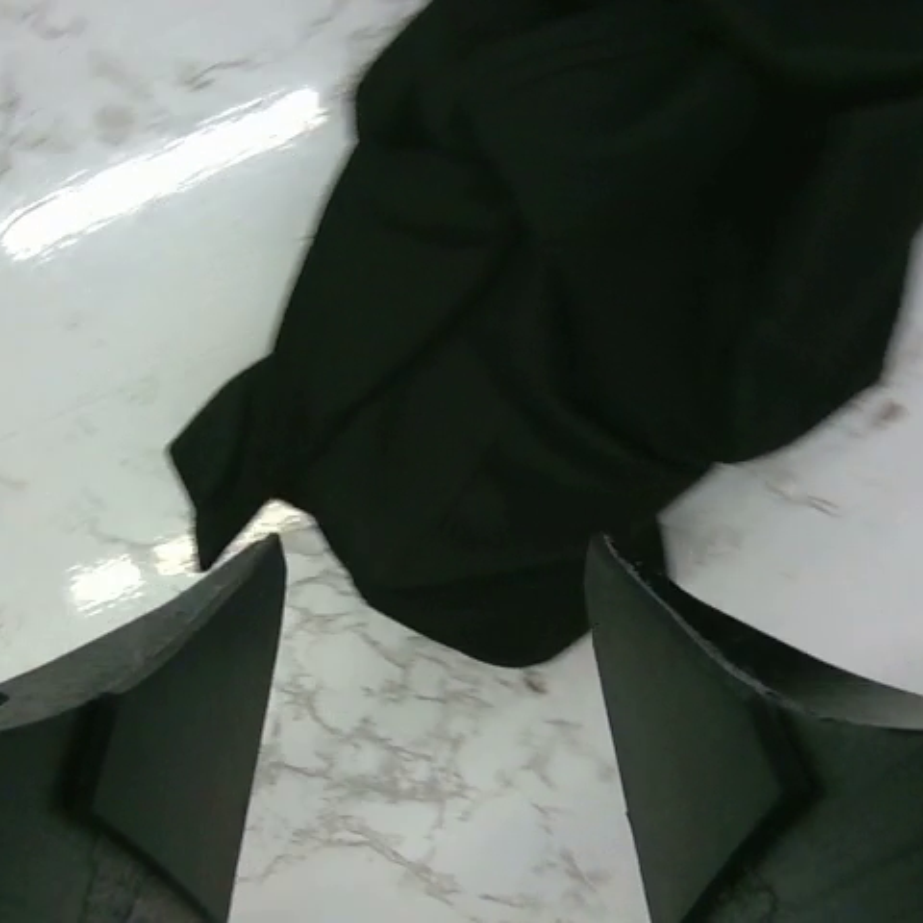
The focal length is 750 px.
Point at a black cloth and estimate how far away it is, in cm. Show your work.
Position in the image: (606, 264)
Opposite edges: (356, 149), (845, 401)
Span in pixels = √((845 - 356)² + (401 - 149)²) = 550 px
Real span ≈ 17.5 cm
Depth = focal length · real span / span in pixels = 750 · 17.5 / 550 = 23.9 cm
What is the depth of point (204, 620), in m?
0.10
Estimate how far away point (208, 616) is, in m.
0.11
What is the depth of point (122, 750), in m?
0.08
